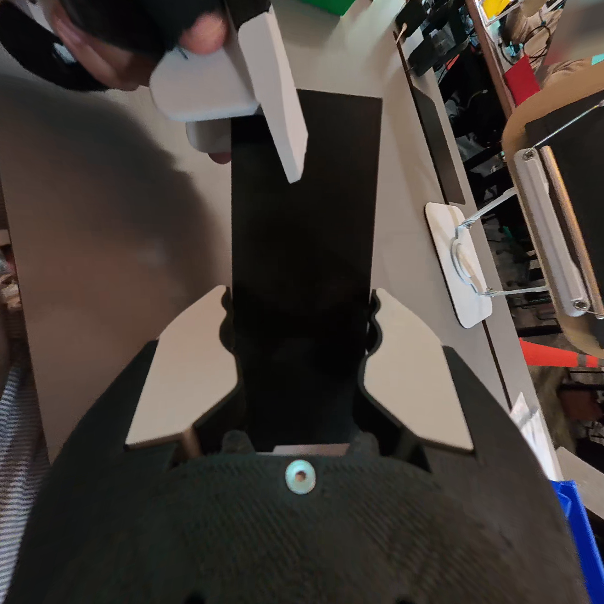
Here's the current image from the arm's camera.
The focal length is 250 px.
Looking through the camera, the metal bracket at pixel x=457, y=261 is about 44.7 centimeters away.
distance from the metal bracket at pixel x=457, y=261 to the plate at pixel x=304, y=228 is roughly 42.3 centimeters
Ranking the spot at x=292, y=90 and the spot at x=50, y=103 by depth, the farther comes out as the spot at x=50, y=103.
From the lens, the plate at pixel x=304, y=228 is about 12.6 centimeters away.
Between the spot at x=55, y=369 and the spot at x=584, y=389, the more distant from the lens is the spot at x=584, y=389.
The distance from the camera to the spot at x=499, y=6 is 146.3 centimeters.
